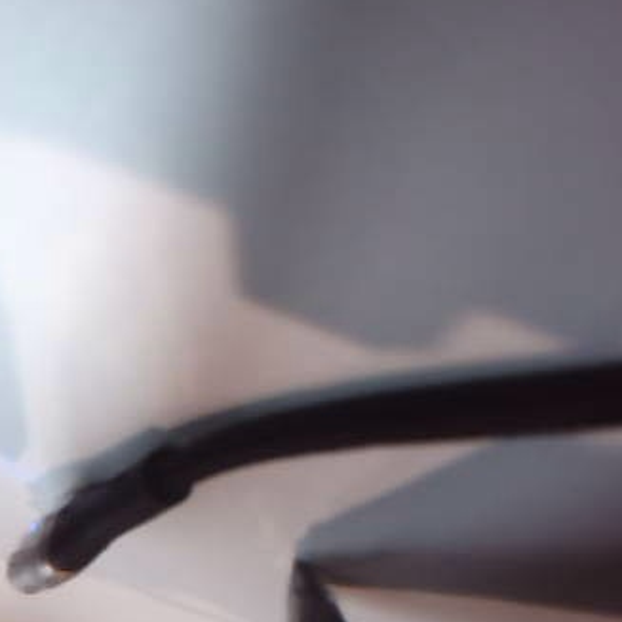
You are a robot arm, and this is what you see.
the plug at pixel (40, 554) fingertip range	1.1 cm.
